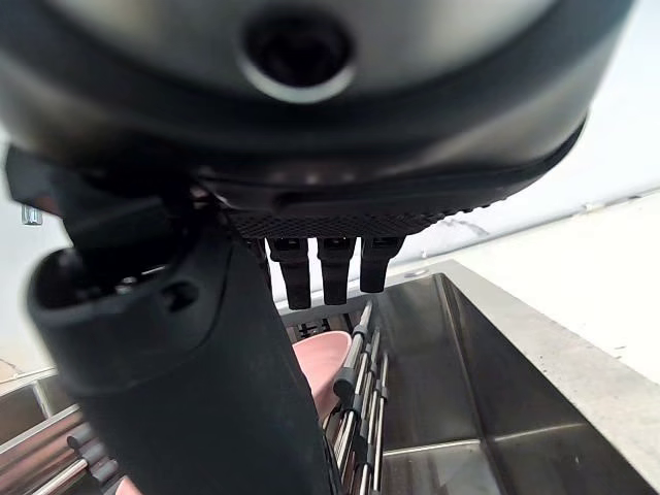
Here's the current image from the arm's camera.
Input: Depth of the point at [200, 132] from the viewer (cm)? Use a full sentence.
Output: Seen from the camera, the point at [200, 132] lies at a depth of 4.9 centimetres.
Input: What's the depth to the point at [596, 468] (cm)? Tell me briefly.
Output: The camera depth at the point at [596, 468] is 8.5 centimetres.
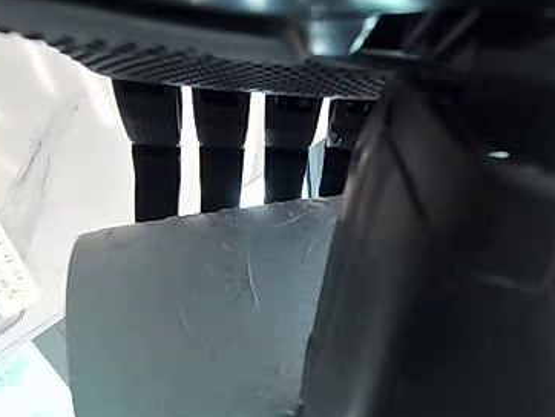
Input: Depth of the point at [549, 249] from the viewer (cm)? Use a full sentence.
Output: Seen from the camera, the point at [549, 249] lies at a depth of 4.5 centimetres.
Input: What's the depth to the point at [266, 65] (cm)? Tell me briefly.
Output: The camera depth at the point at [266, 65] is 7.4 centimetres.
